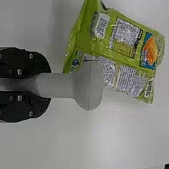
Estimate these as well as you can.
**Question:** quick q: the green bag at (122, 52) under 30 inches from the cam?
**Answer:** yes

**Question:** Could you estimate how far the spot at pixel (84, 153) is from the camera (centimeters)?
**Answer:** 33.5

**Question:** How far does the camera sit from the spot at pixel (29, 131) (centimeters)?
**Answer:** 28.5

